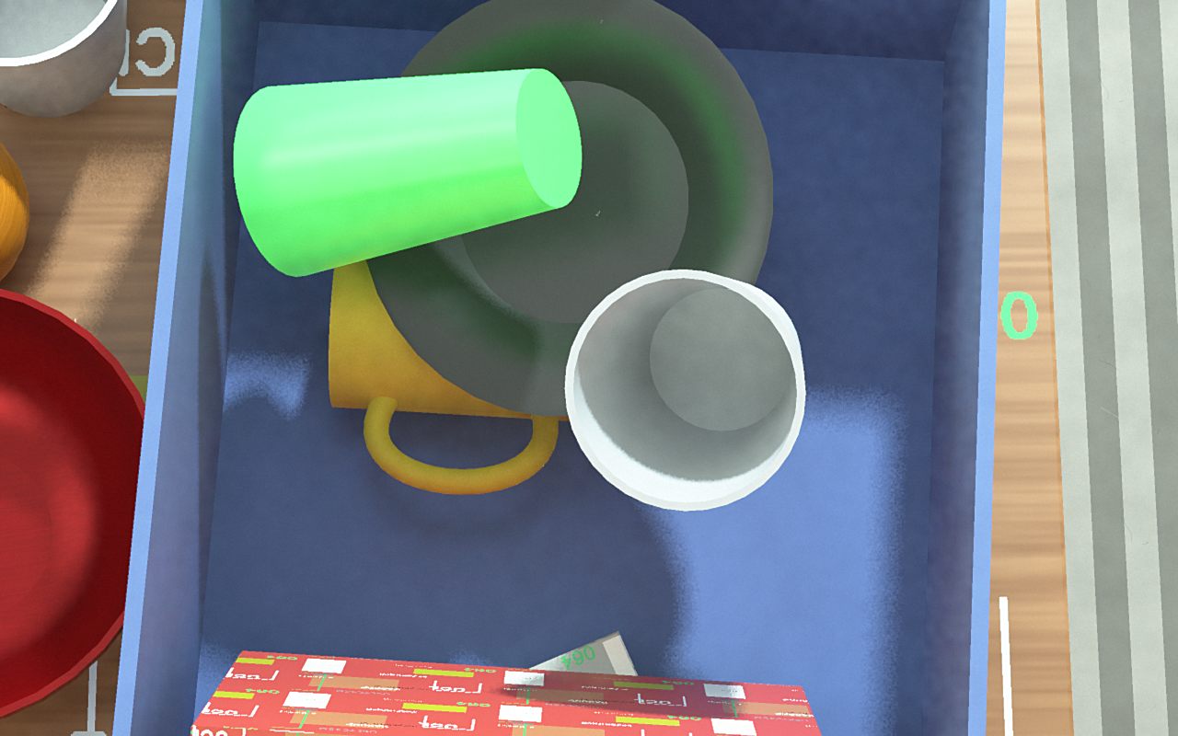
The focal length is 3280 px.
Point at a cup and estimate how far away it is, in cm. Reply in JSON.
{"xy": [399, 162], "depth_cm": 118.7}
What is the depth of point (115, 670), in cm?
130.5
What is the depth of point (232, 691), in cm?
117.8
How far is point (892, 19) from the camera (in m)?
1.332
